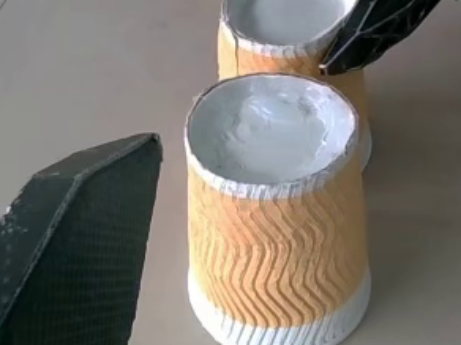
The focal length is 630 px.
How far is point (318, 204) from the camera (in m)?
0.19
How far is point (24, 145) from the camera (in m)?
0.30
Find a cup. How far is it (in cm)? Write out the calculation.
Location: (278, 232)
Endpoints: (188, 219), (363, 215)
Span in the image = sqrt((363 - 188)**2 + (219 - 215)**2) = 175 px
Actual span ~ 5.7 cm
Distance from the camera = focal length * actual span / span in the image = 630 * 5.7 / 175 = 20.5 cm
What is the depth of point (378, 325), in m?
0.23
